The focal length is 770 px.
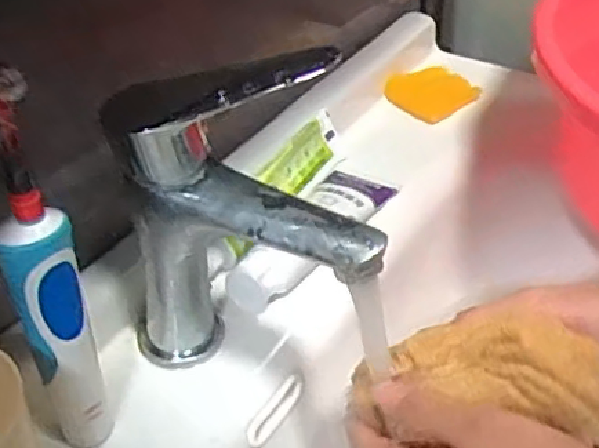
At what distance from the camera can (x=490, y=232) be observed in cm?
60.6

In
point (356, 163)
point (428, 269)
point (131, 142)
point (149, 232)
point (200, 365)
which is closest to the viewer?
point (131, 142)

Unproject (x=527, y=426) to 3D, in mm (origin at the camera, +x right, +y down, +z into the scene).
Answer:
(96, 86, 327)

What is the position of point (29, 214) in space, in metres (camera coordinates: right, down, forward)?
(-0.108, -0.004, 0.311)

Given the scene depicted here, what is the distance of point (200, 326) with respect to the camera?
1.448 ft

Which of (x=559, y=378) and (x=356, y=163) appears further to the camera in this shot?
(x=356, y=163)

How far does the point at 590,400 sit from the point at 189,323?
0.214 m

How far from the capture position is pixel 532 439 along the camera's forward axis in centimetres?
32.3

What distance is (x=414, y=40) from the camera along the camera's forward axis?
0.693 m

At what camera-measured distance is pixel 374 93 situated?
66.5 cm

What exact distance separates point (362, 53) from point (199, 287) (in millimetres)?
310

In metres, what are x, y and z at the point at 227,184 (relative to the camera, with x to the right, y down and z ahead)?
(-0.035, -0.019, 0.372)

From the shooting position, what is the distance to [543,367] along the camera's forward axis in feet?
1.245

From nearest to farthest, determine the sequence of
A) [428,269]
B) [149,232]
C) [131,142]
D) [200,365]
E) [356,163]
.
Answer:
[131,142] < [149,232] < [200,365] < [428,269] < [356,163]

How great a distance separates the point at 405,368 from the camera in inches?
15.87

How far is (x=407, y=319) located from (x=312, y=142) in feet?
0.518

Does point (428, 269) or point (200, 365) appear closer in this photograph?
point (200, 365)

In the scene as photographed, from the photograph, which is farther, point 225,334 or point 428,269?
point 428,269

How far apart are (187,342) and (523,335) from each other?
0.185m

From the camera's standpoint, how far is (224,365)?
45.6 centimetres

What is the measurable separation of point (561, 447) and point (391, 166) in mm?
410

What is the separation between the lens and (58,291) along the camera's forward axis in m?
0.336

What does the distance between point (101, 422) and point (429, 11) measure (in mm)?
523
